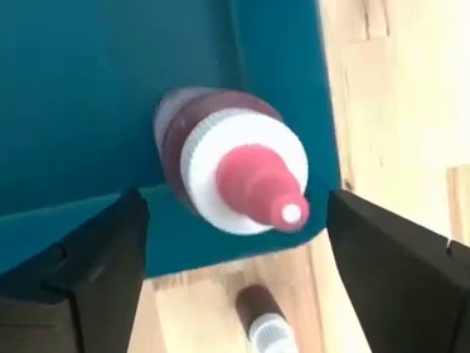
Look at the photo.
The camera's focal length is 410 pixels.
Sorting items by how far they are from the camera, farthest first, does the pink-capped bottle at (232, 156) come after the white cap at (271, 335)?
Yes
If the white cap at (271, 335) were picked up and set down right beside the pink-capped bottle at (232, 156), would it have moved mostly toward the camera or away from the camera?
Toward the camera
